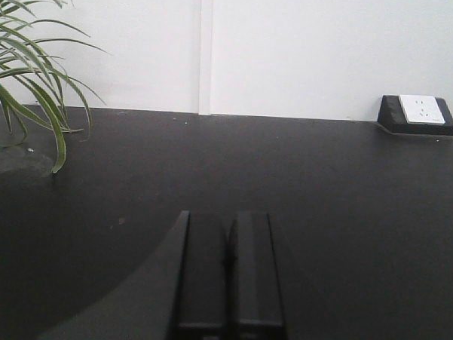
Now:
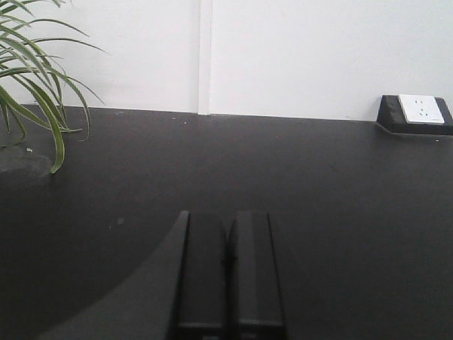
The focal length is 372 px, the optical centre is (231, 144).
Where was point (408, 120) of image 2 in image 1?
[408, 121]
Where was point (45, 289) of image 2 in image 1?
[47, 288]
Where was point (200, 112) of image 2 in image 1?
[200, 112]
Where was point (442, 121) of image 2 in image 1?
[442, 121]
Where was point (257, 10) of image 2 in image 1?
[258, 11]
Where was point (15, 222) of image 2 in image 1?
[17, 222]
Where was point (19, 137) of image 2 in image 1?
[20, 137]
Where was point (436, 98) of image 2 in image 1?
[437, 98]
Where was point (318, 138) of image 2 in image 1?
[318, 138]
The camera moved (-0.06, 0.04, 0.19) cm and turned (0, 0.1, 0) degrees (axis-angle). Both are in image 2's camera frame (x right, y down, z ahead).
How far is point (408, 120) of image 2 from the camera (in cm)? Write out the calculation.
In image 1: (408, 121)
Lens distortion: small
Without the rotation = (408, 121) rotated by (0, -0.1, 0) degrees = (407, 121)
Parallax in x = 407 − 408 = -1 px, too small to triangulate
Depth ≈ 83.3 cm
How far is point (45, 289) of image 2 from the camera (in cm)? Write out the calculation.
In image 1: (47, 288)
Lens distortion: small
Without the rotation = (47, 288) rotated by (0, -0.1, 0) degrees = (46, 288)
Parallax in x = 46 − 45 = 1 px, too small to triangulate
Depth ≈ 34.1 cm
